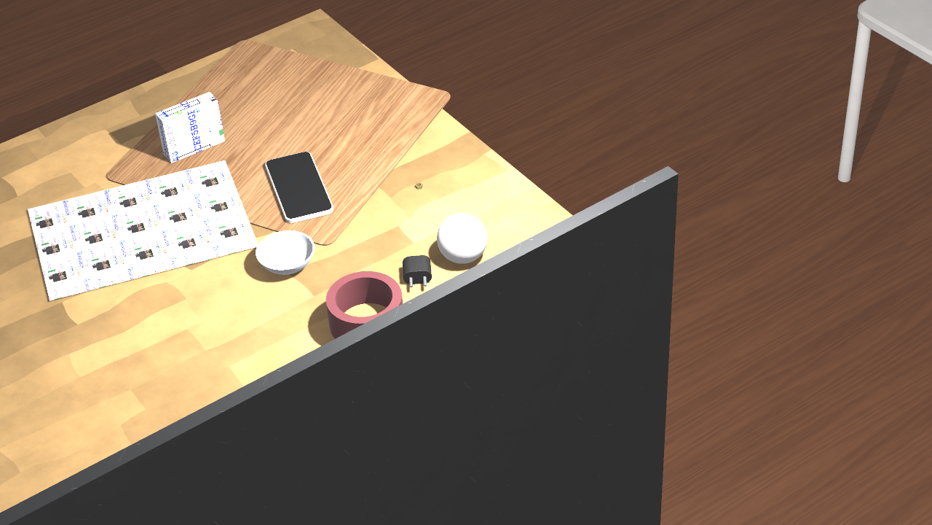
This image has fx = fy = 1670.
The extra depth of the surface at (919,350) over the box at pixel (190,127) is 3.0 ft.
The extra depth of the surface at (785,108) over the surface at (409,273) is 5.8 ft.
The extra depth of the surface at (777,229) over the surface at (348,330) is 5.0 ft.
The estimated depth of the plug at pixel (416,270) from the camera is 7.5 ft.
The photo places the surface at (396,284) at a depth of 7.3 ft.
